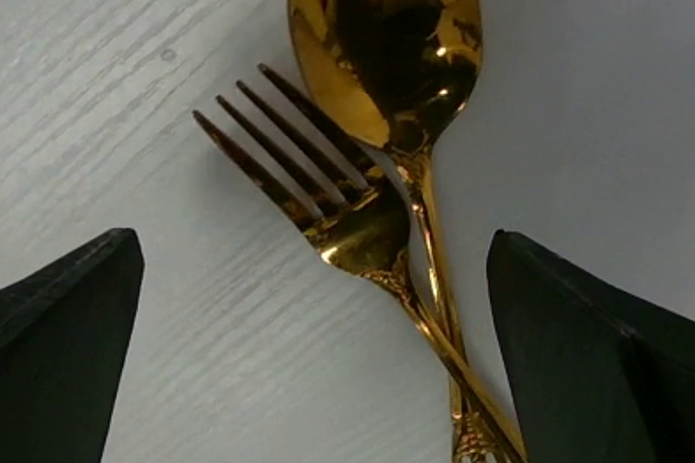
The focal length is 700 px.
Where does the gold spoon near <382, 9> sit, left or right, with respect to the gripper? right
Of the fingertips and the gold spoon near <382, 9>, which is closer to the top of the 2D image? the gold spoon near <382, 9>
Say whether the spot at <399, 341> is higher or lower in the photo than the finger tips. lower
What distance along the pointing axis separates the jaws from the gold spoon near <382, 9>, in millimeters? 32
